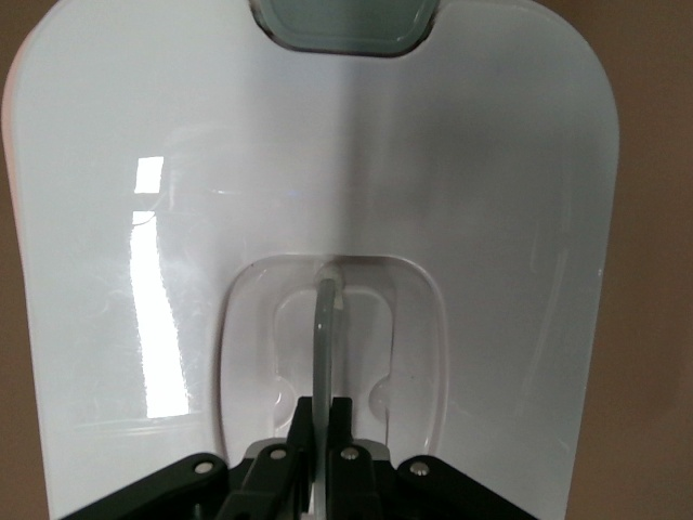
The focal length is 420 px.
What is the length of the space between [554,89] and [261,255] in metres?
0.160

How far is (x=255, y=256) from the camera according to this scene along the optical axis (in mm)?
197

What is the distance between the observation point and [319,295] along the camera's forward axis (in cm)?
18.1

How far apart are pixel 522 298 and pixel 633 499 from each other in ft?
0.944

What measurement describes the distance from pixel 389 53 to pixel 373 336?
130 mm

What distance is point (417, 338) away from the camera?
214mm

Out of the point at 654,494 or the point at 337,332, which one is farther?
the point at 654,494

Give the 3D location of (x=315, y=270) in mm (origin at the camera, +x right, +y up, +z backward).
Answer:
(-16, -3, -199)

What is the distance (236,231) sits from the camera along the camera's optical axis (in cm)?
19.3

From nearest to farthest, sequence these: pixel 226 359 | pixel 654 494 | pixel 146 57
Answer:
pixel 146 57 → pixel 226 359 → pixel 654 494

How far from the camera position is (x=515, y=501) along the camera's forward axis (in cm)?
23.9

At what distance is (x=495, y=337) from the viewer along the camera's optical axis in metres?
0.221

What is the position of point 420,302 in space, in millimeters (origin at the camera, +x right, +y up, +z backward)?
(36, -19, -213)

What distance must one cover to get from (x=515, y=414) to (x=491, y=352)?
39 mm

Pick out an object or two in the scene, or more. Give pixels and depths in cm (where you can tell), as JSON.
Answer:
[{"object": "lid", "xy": [487, 217], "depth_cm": 20.8}, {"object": "clear upright handle", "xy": [325, 337]}]

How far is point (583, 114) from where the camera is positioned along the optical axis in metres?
0.205

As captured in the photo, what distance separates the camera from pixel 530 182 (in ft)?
0.683
